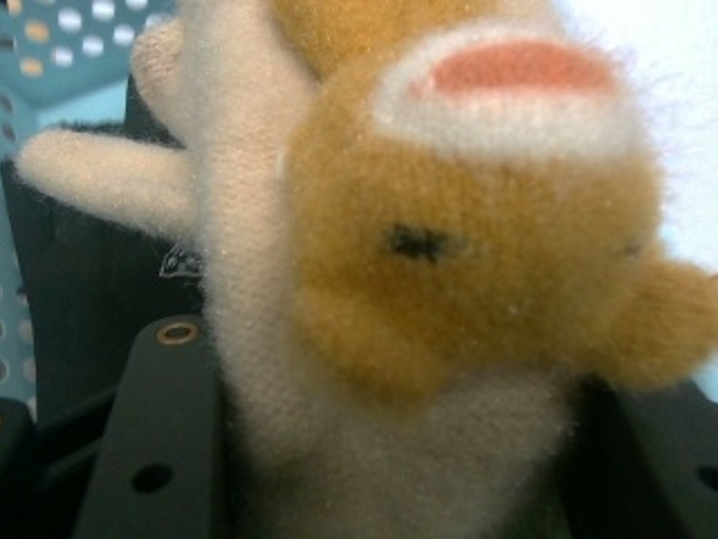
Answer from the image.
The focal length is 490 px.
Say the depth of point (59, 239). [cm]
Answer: About 17.2 centimeters from the camera.
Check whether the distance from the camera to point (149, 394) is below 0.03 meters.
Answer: no
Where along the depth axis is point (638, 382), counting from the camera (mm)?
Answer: 64 millimeters or so.
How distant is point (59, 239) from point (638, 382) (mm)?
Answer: approx 183 millimeters
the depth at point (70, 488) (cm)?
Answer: Close to 6.1 centimeters.
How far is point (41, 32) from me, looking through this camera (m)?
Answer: I'd estimate 0.195 meters.
